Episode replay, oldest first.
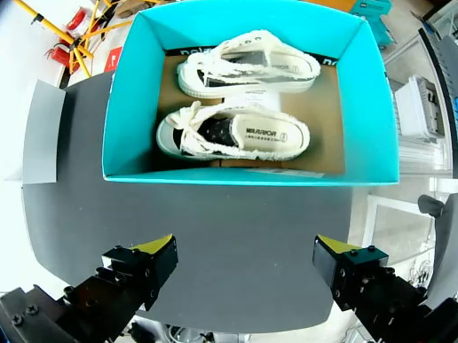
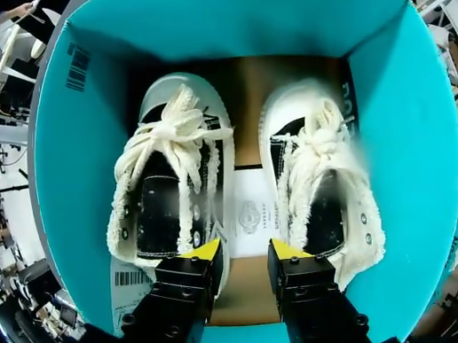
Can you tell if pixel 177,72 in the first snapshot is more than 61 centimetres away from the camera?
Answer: no
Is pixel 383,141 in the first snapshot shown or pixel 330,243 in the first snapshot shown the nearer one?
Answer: pixel 330,243 in the first snapshot shown
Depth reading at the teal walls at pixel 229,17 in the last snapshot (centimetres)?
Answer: roughly 12.3 centimetres
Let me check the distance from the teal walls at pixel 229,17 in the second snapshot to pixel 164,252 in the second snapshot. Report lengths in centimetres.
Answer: roughly 19.7 centimetres
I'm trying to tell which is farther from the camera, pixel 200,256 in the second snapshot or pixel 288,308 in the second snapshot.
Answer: pixel 200,256 in the second snapshot
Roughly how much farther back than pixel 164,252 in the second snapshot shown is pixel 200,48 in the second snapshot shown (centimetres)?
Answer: roughly 5.2 centimetres
